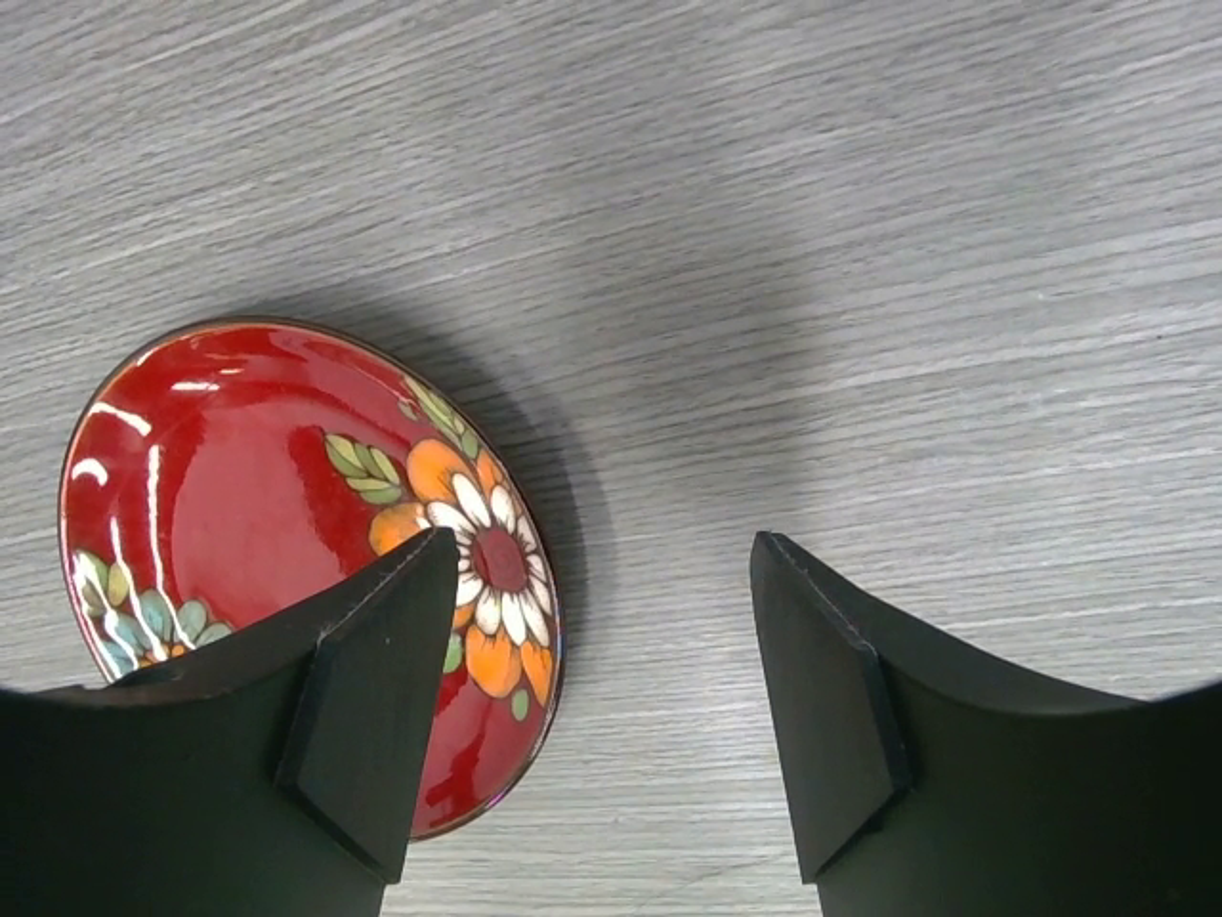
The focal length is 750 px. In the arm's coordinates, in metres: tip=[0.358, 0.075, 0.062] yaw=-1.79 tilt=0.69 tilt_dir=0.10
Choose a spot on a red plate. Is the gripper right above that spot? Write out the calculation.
Red plate: pixel (252, 459)
Where the gripper would land: (648, 489)
Offset right in the picture ≈ -0.111 m
Offset up in the picture ≈ 0.004 m
Picture right, in the arm's axes = (cos(yaw), sin(yaw)) = (cos(-1.79), sin(-1.79)) = (-0.217, -0.976)
Picture up, in the arm's axes = (-sin(yaw), cos(yaw)) = (0.976, -0.217)
Move = offset right × picture right + offset up × picture up = -0.111 × (-0.217, -0.976) + 0.004 × (0.976, -0.217) = (0.028, 0.107) m
Goal = tip + move = (0.358, 0.075) + (0.028, 0.107) = (0.386, 0.182) m
Distance to move = √(0.028² + 0.107²) = 0.111 m
Lined up (within 0.02 m)? 0.111 ≥ 0.02, so no
